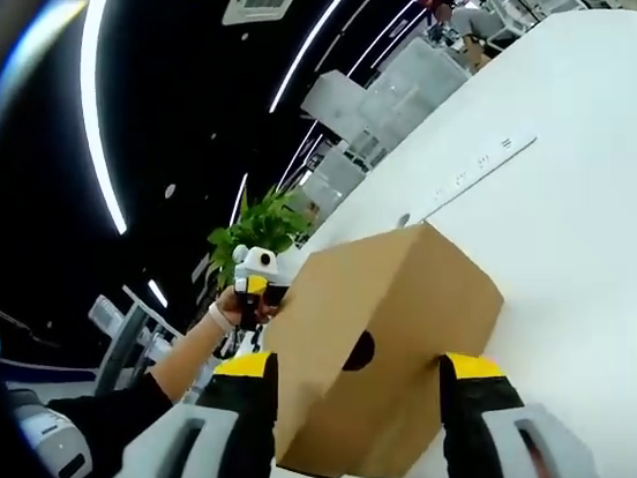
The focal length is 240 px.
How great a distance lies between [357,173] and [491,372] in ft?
5.775

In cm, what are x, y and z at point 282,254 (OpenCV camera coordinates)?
(-10.9, 4.6, 72.3)

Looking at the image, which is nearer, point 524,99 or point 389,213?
point 524,99

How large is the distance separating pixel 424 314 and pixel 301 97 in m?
5.694

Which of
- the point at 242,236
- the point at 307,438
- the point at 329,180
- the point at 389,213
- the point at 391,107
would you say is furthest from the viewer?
the point at 329,180

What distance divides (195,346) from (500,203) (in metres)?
0.560

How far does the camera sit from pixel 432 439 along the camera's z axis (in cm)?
10.3

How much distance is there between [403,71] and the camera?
0.732 metres

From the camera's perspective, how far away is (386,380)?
0.099 meters

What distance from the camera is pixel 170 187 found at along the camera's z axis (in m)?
2.831

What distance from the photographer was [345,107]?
185.81 inches

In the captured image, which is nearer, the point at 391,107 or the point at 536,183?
the point at 536,183

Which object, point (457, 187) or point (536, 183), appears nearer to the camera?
point (536, 183)

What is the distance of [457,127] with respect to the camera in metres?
0.404

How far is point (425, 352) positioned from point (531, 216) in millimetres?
146

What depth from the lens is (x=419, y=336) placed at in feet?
0.346

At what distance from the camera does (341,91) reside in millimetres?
4656

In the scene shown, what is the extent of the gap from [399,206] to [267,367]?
1.327 ft

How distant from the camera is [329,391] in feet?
0.309

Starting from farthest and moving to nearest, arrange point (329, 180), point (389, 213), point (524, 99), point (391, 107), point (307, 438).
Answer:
point (329, 180)
point (391, 107)
point (389, 213)
point (524, 99)
point (307, 438)

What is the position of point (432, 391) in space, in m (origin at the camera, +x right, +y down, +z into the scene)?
(0.061, 0.086, 0.104)

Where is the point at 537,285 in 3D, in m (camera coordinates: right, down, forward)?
(0.142, 0.030, 0.109)

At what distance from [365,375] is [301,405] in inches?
1.50
